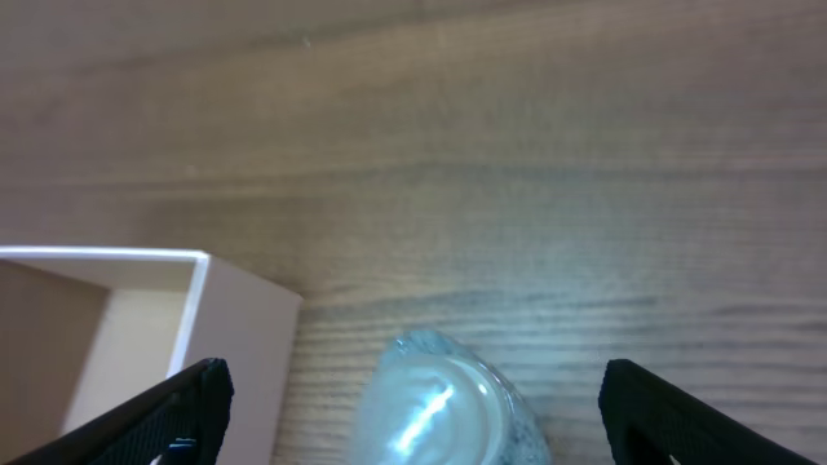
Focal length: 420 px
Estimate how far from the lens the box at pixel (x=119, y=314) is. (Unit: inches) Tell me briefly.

The box lies at roughly 13.8 in from the camera.

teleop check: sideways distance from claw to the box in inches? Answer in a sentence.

Measured left/right from the fingertips, the box sits 9.7 in to the left.

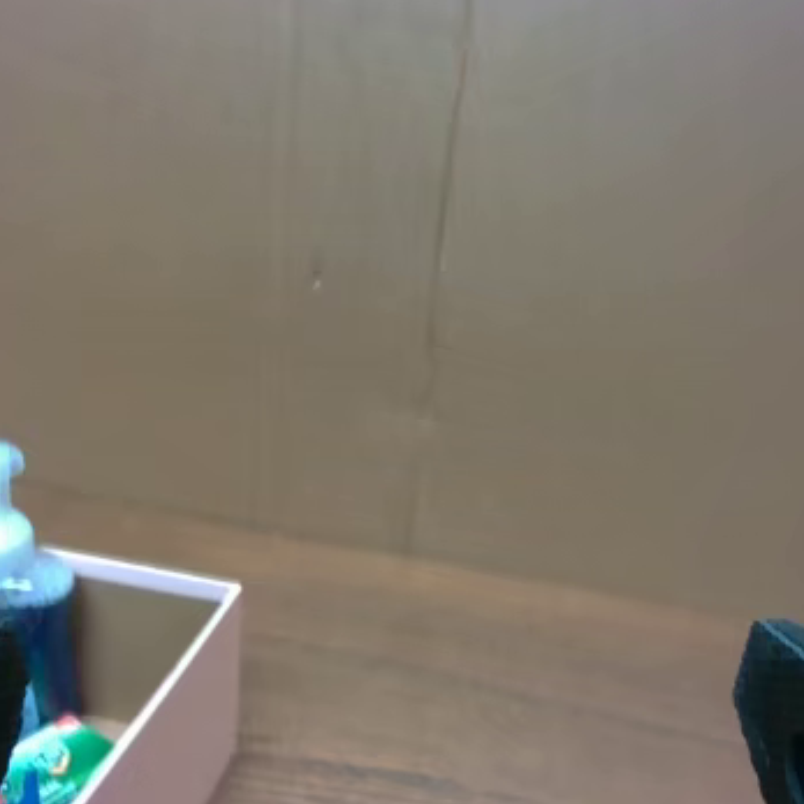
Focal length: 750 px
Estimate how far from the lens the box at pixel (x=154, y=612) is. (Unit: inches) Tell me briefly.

The box lies at roughly 16.0 in from the camera.

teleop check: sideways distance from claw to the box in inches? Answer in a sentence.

Measured left/right from the fingertips, the box sits 4.7 in to the left.

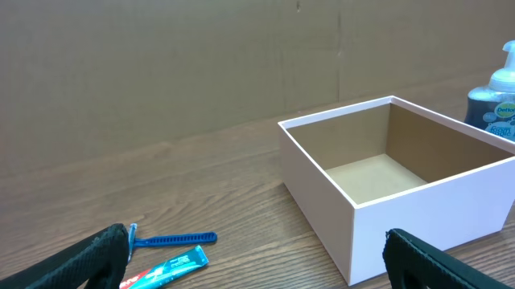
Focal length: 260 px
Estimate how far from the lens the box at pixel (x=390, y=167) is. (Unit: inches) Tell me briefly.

The box lies at roughly 16.0 in from the camera.

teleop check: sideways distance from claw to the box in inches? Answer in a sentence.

Measured left/right from the fingertips, the box sits 8.1 in to the right.

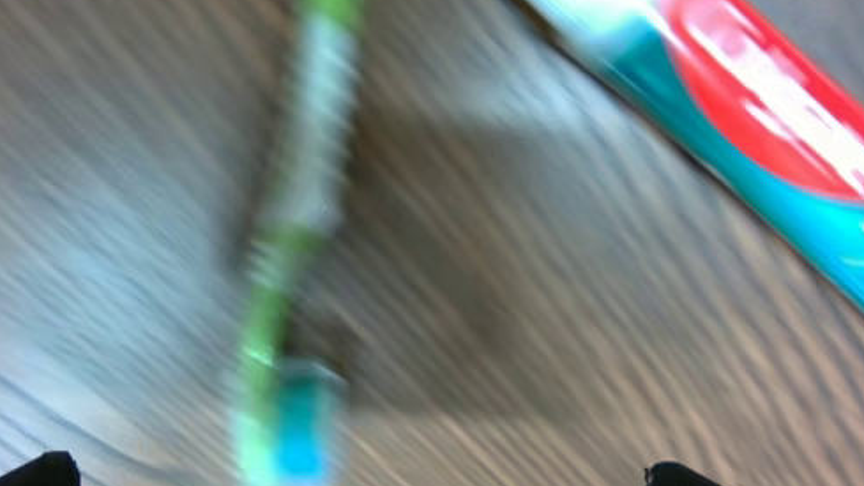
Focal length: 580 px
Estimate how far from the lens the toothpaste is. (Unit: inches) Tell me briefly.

The toothpaste lies at roughly 3.6 in from the camera.

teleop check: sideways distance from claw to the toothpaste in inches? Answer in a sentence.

Measured left/right from the fingertips, the toothpaste sits 1.9 in to the right.

